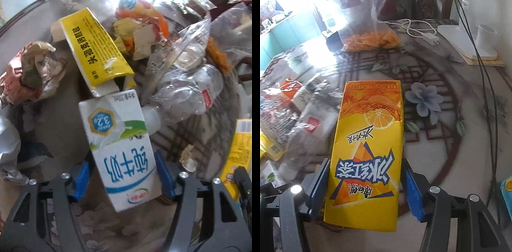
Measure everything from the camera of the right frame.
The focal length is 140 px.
<question>Is the iced-tea carton at (366, 153) farther from the camera than pixel (408, 206)?</question>
<answer>no</answer>
<question>What depth would a depth sensor at the camera report for pixel (372, 177)?</question>
<answer>approximately 9.8 centimetres</answer>
<question>Is pixel (363, 172) nearer the camera than pixel (393, 245), or is it the reverse?</question>
<answer>pixel (363, 172)</answer>
<question>I want to know how far pixel (365, 158) is from the camera.</question>
<answer>approximately 10.5 centimetres</answer>
<question>camera to pixel (485, 109) distance pls</question>
<answer>approximately 23.1 centimetres</answer>
<question>is pixel (484, 132) further away than 50 centimetres from cam</question>
<answer>no</answer>
